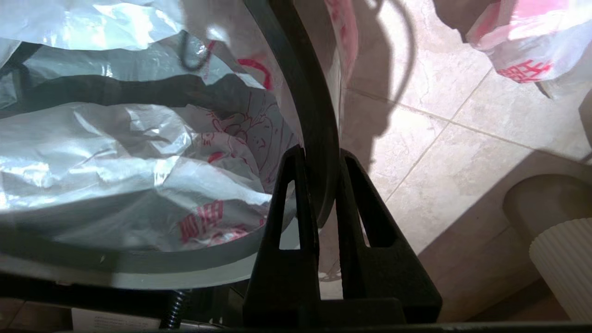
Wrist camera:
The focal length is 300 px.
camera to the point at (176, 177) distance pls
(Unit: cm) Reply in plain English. The distance from the camera to the point at (176, 177) is 21.7 cm.
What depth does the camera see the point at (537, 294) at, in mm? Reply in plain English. Looking through the camera, the point at (537, 294) is about 804 mm away.
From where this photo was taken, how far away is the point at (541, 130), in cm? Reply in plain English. The point at (541, 130) lies at roughly 47.6 cm from the camera.
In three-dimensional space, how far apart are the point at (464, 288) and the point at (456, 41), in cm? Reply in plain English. The vector from the point at (464, 288) to the point at (456, 41) has a length of 73.0 cm.
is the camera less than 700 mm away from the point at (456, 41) Yes.
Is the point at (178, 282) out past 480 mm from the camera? No.
